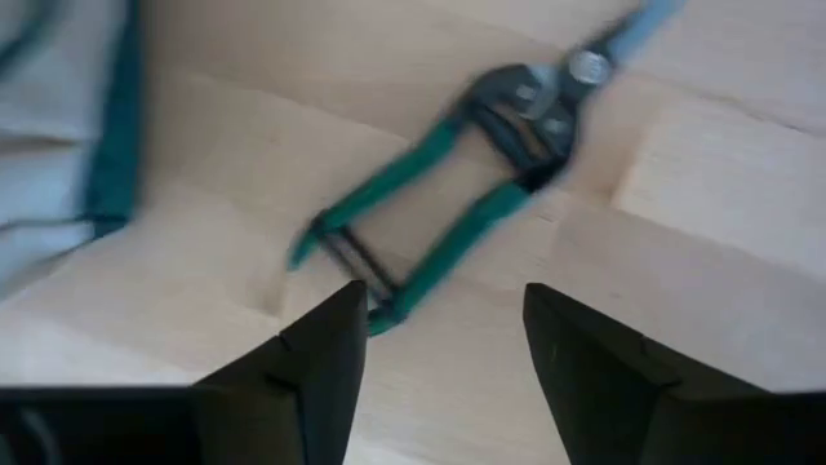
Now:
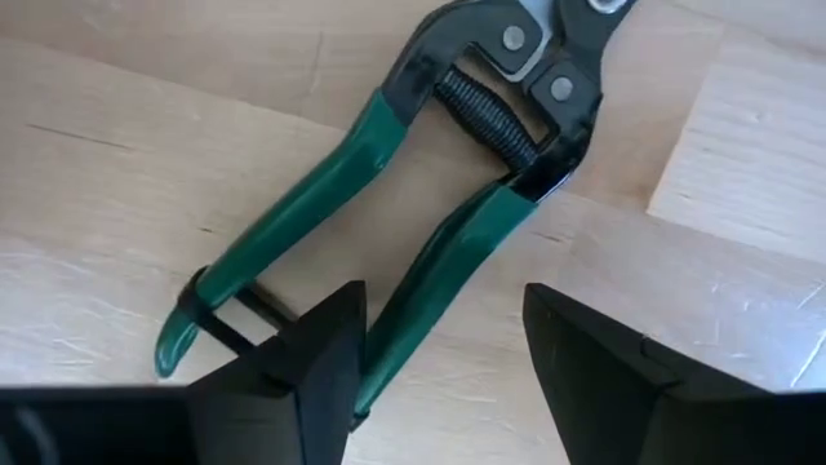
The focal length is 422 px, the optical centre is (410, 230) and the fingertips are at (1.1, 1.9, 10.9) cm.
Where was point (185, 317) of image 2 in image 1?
[312, 235]
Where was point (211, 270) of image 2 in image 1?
[328, 211]
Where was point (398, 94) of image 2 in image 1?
[451, 122]
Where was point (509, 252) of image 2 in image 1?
[515, 226]
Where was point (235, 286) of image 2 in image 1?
[340, 223]
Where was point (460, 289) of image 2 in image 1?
[478, 248]
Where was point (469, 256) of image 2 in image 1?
[485, 227]
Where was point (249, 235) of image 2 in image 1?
[352, 195]
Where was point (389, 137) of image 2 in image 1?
[442, 147]
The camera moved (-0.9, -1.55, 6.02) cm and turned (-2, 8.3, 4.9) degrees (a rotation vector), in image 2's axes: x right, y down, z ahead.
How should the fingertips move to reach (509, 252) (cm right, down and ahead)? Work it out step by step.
In image 1: (515, 226)
Lens distortion: small
Without the rotation = (515, 226) rotated by (2, -8.3, -4.9) degrees = (451, 205)
Parallax in x = 451 - 509 = -58 px
Pixels from centre = 451 - 410 = 41 px
Depth = (focal length * move right - pixels from centre * move ahead) / parallax = (422 * (-0.9) - 41 * 6.02) / (-58) = (-379.8 - 246.82) / (-58) = -626.62 / (-58) = 10.8 cm
Right of the camera = (x - centre x) * depth / focal length = (509 - 410) * 10.8 / 422 = 2.5 cm
Down from the camera = (y - centre y) * depth / focal length = (252 - 230) * 10.8 / 422 = 0.6 cm
From the fingertips = (right, down, depth) - fingertips = (2.5, 0.6, 10.8) - (1.1, 1.9, 10.9) = (1.4, -1.3, -0.1) cm
Between the fingers? maybe
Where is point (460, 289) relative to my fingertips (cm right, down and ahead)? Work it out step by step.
In image 1: (478, 248)
Lens distortion: small
Without the rotation = (478, 248) rotated by (2, -8.3, -4.9) degrees = (417, 230)
Parallax in y = 230 - 289 = -59 px
Pixels from centre = 230 - 230 = 0 px
Depth = (focal length * move down - pixels from centre * move ahead) / parallax = (422 * (-1.55) - 0 * 6.02) / (-59) = (-654.1 - 0) / (-59) = -654.1 / (-59) = 11.1 cm
Right of the camera = (x - centre x) * depth / focal length = (460 - 410) * 11.1 / 422 = 1.3 cm
Down from the camera = (y - centre y) * depth / focal length = (289 - 230) * 11.1 / 422 = 1.6 cm
From the fingertips = (right, down, depth) - fingertips = (1.3, 1.6, 11.1) - (1.1, 1.9, 10.9) = (0.2, -0.3, 0.2) cm
Between the fingers? yes
